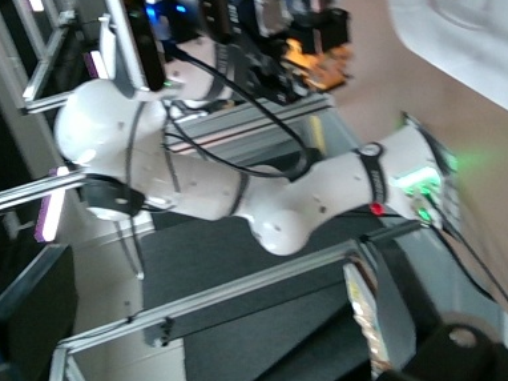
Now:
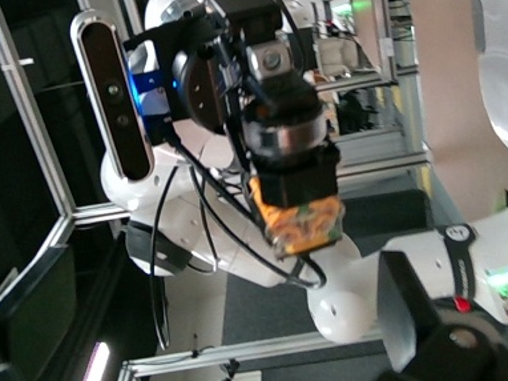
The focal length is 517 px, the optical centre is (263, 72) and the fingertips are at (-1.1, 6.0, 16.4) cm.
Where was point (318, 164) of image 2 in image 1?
[336, 22]
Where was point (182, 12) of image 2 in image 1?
out of view
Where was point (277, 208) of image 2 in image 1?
[313, 55]
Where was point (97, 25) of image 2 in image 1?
out of view
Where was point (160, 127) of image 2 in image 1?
[169, 47]
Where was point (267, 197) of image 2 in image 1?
[306, 48]
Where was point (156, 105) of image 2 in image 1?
[164, 29]
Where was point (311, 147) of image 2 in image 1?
[331, 8]
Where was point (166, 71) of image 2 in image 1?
[169, 1]
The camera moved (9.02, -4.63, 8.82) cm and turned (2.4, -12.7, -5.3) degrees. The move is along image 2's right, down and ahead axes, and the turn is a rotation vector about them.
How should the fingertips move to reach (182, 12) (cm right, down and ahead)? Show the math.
In image 1: out of view, so can't triangulate
Depth by eye: about 38.1 cm
Right of the camera = (x - centre x) * depth / focal length = (182 - 263) * 38.1 / 517 = -6.0 cm
Down from the camera = (y - centre y) * depth / focal length = (12 - 72) * 38.1 / 517 = -4.4 cm
From the fingertips = (right, down, depth) - fingertips = (-6.0, -4.4, 38.1) - (-1.1, 6.0, 16.4) = (-4.9, -10.4, 21.7) cm
Would the fingertips close on that exact spot? no
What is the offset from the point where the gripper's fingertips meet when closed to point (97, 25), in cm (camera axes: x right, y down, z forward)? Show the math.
In image 1: out of view, so can't triangulate
Depth by eye: about 30.7 cm
Right of the camera = (x - centre x) * depth / focal length = (97 - 263) * 30.7 / 517 = -9.9 cm
Down from the camera = (y - centre y) * depth / focal length = (25 - 72) * 30.7 / 517 = -2.8 cm
From the fingertips = (right, down, depth) - fingertips = (-9.9, -2.8, 30.7) - (-1.1, 6.0, 16.4) = (-8.8, -8.8, 14.3) cm
Would the fingertips close on that exact spot? no
